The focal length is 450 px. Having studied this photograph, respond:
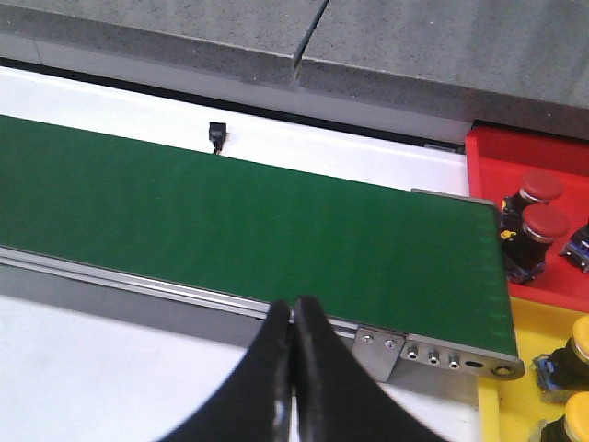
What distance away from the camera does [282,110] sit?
601 millimetres

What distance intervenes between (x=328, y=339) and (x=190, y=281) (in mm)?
259

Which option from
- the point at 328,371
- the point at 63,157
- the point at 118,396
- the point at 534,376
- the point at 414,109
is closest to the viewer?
the point at 328,371

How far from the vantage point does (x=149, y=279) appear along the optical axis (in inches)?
13.15

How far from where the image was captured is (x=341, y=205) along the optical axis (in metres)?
0.399

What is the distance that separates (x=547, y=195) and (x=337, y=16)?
365 mm

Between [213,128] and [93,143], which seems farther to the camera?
[213,128]

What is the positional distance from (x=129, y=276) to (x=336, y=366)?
28.7 centimetres

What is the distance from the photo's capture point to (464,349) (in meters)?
0.309

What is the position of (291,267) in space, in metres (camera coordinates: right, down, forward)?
(0.000, 0.044, 0.349)

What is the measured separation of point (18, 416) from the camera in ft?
1.076

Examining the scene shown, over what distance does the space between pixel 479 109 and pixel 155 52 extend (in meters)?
0.396

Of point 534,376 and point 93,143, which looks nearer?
point 534,376

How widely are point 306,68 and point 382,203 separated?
0.218 metres

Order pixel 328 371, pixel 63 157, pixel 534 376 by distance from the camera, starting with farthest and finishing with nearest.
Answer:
pixel 63 157, pixel 534 376, pixel 328 371

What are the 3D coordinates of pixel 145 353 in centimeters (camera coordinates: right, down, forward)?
(-11.8, 11.5, 36.8)

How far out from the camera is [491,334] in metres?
0.319

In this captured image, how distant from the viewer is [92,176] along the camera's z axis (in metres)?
0.405

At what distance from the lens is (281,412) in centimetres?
6.8

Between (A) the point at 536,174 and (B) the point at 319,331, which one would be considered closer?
(B) the point at 319,331

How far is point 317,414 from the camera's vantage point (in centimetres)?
6.8

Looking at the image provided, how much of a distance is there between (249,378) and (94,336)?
1.128ft

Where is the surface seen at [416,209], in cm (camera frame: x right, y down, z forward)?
(11.0, -0.1, 40.1)
